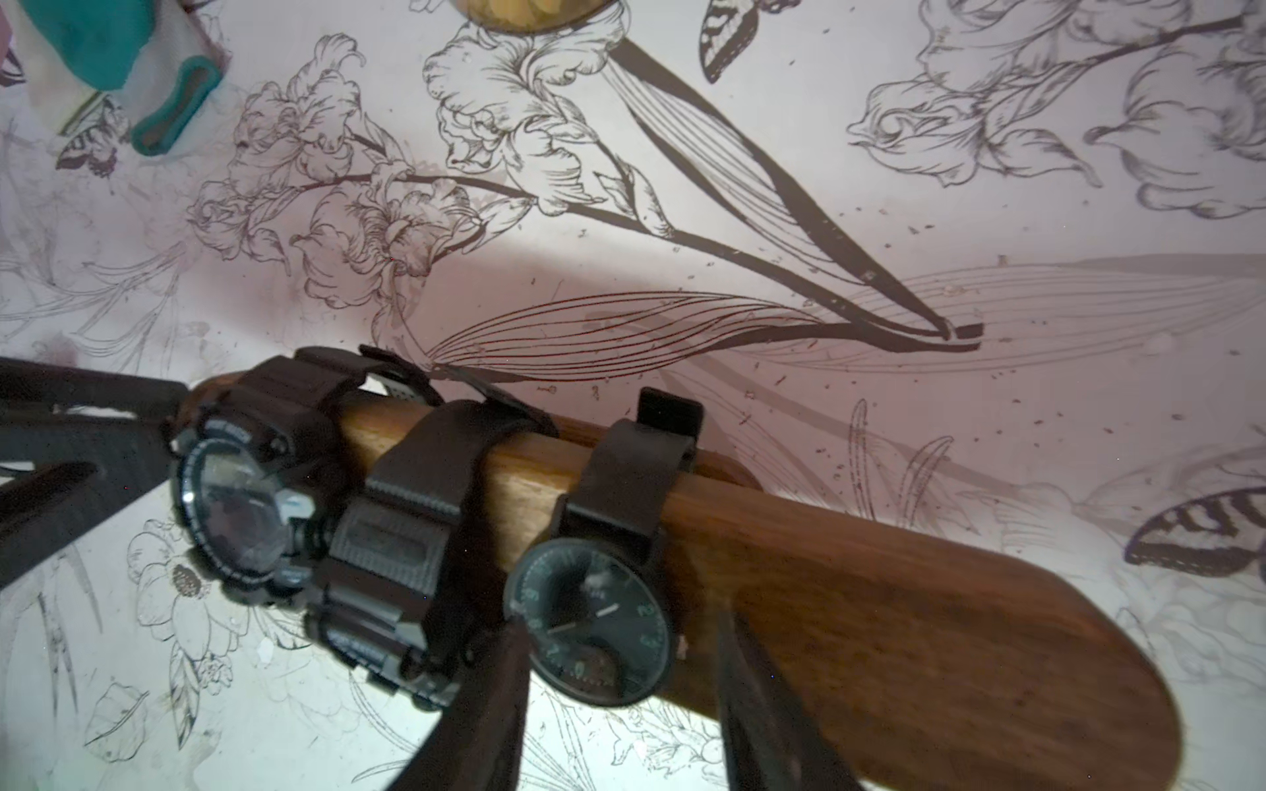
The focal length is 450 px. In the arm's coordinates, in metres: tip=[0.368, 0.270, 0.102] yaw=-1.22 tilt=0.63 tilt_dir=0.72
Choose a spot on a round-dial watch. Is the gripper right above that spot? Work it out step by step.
Round-dial watch: pixel (593, 627)
Going straight down, the gripper lands at: (624, 641)
Gap right in the image ≈ -0.007 m
Gap up in the image ≈ 0.002 m
Image right, in the arm's axes = (cos(yaw), sin(yaw)) = (cos(-1.22), sin(-1.22)) = (0.344, -0.939)
Image up, in the arm's axes = (-sin(yaw), cos(yaw)) = (0.939, 0.344)
Move = gap right × image right + gap up × image up = -0.007 × (0.344, -0.939) + 0.002 × (0.939, 0.344) = (-0.001, 0.007) m
Target = tip + move = (0.368, 0.270) + (-0.001, 0.007) = (0.367, 0.277) m
Distance to move = √((-0.001)² + 0.007²) = 0.007 m
Lined up (within 0.02 m)? 0.007 < 0.02, so yes
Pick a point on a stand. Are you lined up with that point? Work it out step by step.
Stand: pixel (891, 616)
Going straight down, the gripper lands at: (624, 641)
Gap right in the image ≈ 0.053 m
Gap up in the image ≈ 0.008 m
Image right, in the arm's axes = (cos(yaw), sin(yaw)) = (cos(-1.22), sin(-1.22)) = (0.344, -0.939)
Image up, in the arm's axes = (-sin(yaw), cos(yaw)) = (0.939, 0.344)
Move = gap right × image right + gap up × image up = 0.053 × (0.344, -0.939) + 0.008 × (0.939, 0.344) = (0.026, -0.047) m
Target = tip + move = (0.368, 0.270) + (0.026, -0.047) = (0.394, 0.223) m
Distance to move = √(0.026² + (-0.047)²) = 0.054 m
Lined up (within 0.02 m)? 0.054 ≥ 0.02, so no
